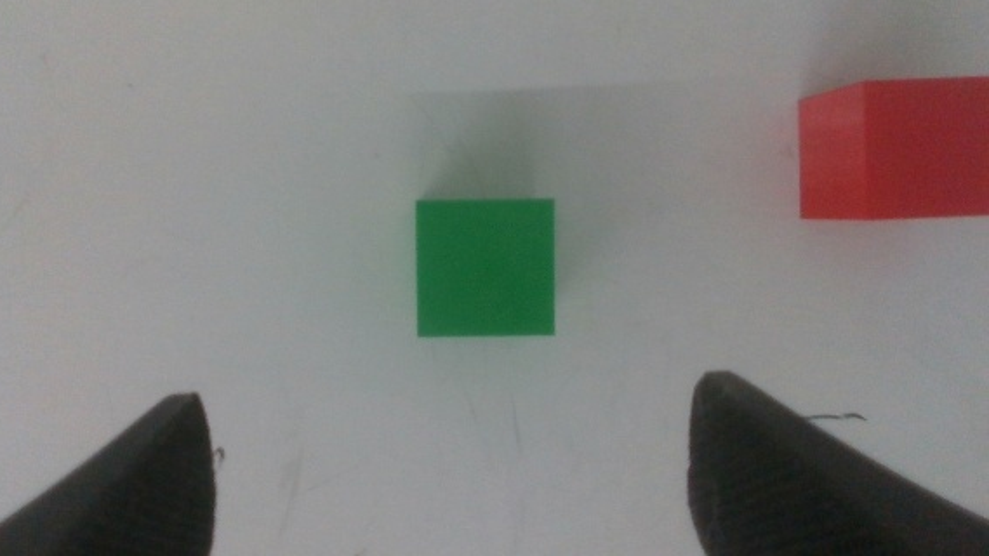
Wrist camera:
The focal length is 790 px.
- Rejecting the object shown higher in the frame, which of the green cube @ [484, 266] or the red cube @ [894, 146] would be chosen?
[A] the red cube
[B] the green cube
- [B]
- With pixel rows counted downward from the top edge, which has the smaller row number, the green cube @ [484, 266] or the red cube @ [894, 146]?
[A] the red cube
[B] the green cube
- [A]
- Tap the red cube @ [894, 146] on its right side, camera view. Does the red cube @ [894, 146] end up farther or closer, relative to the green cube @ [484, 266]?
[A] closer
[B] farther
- [A]
